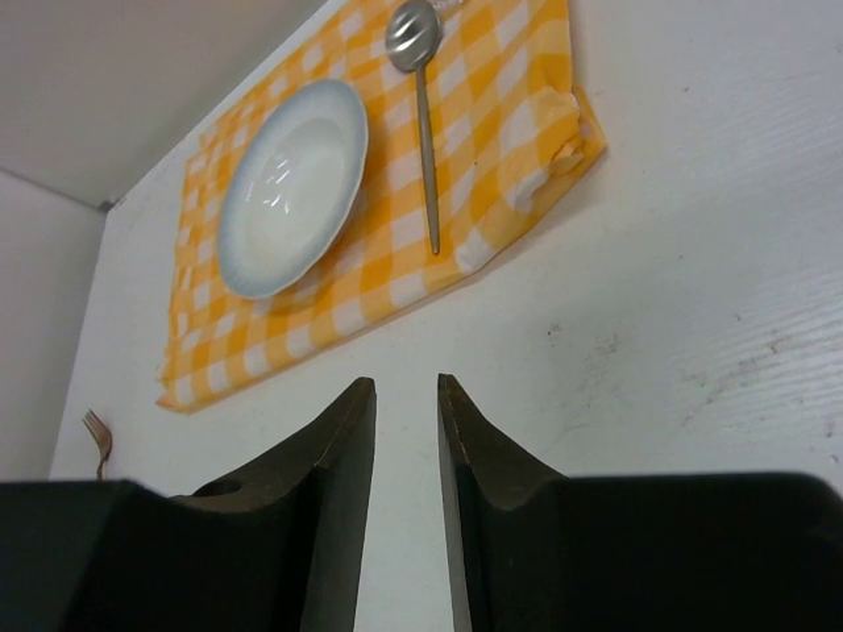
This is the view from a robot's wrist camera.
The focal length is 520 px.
Would the tool's pointing direction hit within 1 cm of the metal spoon at <414, 29>? Yes or no?
Answer: No.
How far forward until the jaws are level with the metal spoon at <414, 29> in centimetres? No need to be exact.
Answer: About 32 cm.
would 20 cm of forward travel leave the gripper short of the cloth at <516, 132>
Yes or no?
Answer: No.
is the cloth at <516, 132> left of the jaws
Yes or no?
Answer: No.
How much approach distance remains between the fingertips and the white plate at <297, 178> in centimetres? No need to be exact.
Answer: About 29 cm.
How far do the fingertips need to slide left or right to match up with the white plate at <297, 178> in centimetres? No need to be exact.
Answer: Left: 10 cm.
